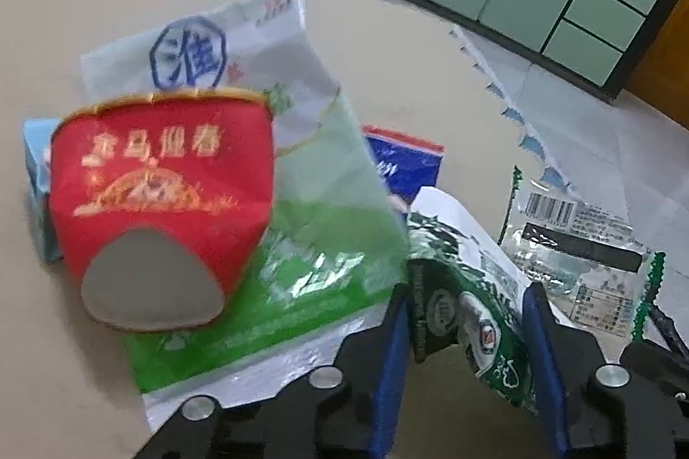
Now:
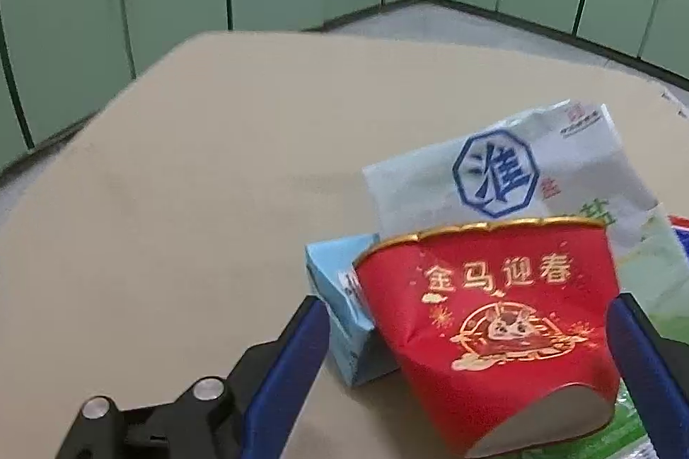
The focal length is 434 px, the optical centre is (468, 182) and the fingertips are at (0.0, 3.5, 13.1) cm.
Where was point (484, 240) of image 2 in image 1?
[149, 111]
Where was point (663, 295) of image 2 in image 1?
[338, 182]
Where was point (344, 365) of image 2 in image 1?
[39, 239]
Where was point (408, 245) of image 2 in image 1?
[88, 117]
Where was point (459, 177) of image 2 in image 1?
[154, 62]
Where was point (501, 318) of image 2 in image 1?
[147, 184]
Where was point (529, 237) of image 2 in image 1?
[188, 110]
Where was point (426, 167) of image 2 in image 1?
[128, 51]
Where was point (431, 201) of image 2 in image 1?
[128, 84]
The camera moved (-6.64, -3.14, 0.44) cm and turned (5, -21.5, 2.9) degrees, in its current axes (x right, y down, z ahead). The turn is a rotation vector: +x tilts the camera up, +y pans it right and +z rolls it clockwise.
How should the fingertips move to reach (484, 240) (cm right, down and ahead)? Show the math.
Match in image 1: (149, 111)
Lens distortion: too large to triangulate
Depth: about 14.8 cm
Right of the camera = (x - centre x) * depth / focal length = (484 - 468) * 14.8 / 434 = 0.5 cm
Down from the camera = (y - centre y) * depth / focal length = (240 - 182) * 14.8 / 434 = 2.0 cm
From the fingertips = (right, down, depth) - fingertips = (0.5, 2.0, 14.8) - (0.0, 3.5, 13.1) = (0.5, -1.5, 1.7) cm
Would the fingertips close on that exact spot? no
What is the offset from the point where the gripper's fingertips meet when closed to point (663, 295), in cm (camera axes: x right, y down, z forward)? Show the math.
Match in image 1: (338, 182)
Lens distortion: too large to triangulate
Depth: about 15.5 cm
Right of the camera: about 7.7 cm
Down from the camera: about 4.5 cm
From the fingertips = (right, down, depth) - fingertips = (7.7, 4.5, 15.5) - (0.0, 3.5, 13.1) = (7.7, 1.0, 2.4) cm
Would the fingertips close on that exact spot? no
